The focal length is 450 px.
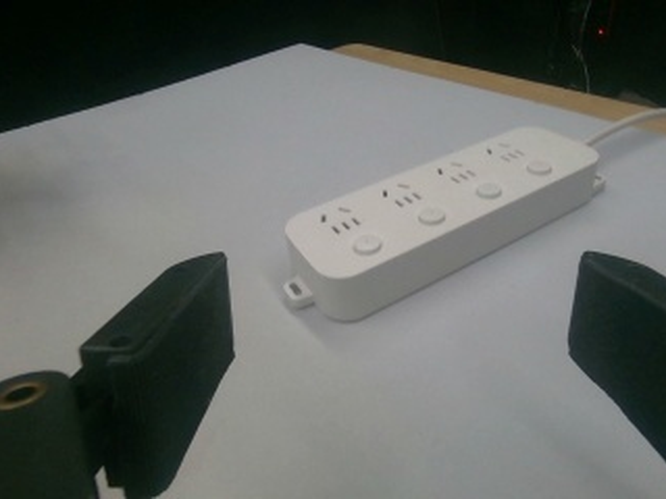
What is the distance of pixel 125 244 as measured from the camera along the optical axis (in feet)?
1.04

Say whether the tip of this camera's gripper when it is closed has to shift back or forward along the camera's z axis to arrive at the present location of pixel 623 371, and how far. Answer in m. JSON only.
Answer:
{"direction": "back", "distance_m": 0.030}

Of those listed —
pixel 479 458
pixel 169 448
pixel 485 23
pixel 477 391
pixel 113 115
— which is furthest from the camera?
pixel 485 23

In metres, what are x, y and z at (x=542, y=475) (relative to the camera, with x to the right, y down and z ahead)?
(0.078, 0.085, 0.165)

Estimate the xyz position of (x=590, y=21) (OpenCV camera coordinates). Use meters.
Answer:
(1.049, -0.931, 1.785)

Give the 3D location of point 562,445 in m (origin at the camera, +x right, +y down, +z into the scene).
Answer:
(0.090, 0.077, 0.172)

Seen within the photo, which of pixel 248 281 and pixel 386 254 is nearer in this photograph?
pixel 386 254

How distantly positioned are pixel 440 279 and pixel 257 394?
0.12m

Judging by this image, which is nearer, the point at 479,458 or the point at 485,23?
the point at 479,458

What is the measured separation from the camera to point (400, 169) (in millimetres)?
355

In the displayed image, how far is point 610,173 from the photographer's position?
317 millimetres

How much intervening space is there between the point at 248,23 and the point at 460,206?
0.61 metres

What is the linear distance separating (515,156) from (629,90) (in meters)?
1.91

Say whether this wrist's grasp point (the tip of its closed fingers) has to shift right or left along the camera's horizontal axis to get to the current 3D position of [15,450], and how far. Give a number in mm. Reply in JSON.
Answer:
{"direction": "left", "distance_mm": 48}

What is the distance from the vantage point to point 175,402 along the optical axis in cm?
7.2

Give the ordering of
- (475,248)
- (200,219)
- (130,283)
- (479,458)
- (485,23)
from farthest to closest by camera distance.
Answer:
(485,23) → (200,219) → (130,283) → (475,248) → (479,458)

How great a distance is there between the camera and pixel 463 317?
0.23 meters

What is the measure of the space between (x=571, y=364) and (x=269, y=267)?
172 millimetres

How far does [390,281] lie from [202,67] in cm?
59.1

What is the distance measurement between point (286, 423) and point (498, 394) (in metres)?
0.09

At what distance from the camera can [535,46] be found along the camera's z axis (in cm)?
166.0

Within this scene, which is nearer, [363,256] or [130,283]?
[363,256]

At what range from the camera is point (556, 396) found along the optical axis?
189mm

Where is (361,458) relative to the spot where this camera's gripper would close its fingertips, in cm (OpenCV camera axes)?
(-0.3, 7.7, 6.7)

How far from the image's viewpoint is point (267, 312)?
0.25m

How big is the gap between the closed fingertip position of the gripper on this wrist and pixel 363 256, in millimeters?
116

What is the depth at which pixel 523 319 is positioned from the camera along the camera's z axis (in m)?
0.22
